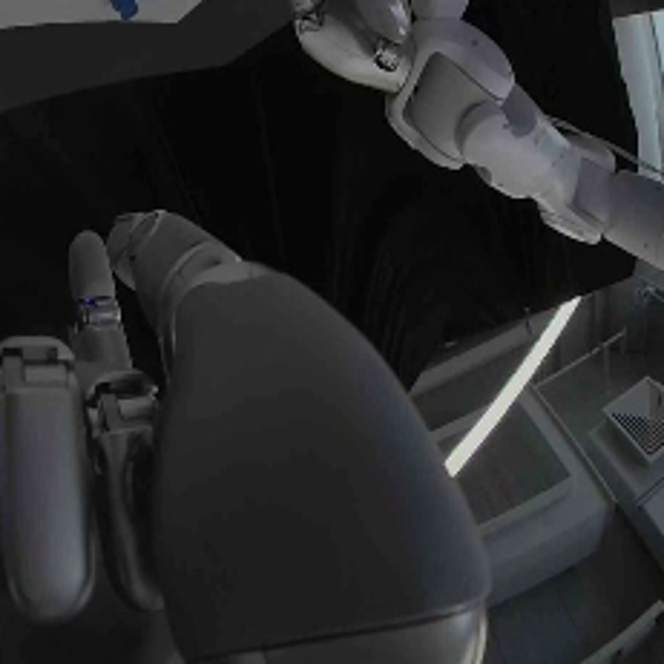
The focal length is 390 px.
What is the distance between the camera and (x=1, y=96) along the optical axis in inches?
8.73

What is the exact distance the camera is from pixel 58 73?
26.8 centimetres

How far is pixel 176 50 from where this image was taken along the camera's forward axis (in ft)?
1.447

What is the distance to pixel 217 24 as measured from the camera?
17.64 inches

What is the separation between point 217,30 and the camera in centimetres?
46.6

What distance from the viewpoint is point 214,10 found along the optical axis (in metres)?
0.396

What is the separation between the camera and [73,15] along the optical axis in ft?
0.666

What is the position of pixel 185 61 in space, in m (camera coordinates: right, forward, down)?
(-0.200, 0.505, -0.334)

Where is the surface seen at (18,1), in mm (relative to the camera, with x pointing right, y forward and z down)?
(-174, 147, -169)

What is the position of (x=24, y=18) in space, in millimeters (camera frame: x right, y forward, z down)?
(-185, 164, -172)

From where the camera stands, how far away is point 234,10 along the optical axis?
44.0cm

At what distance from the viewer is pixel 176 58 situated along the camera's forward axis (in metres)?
0.468
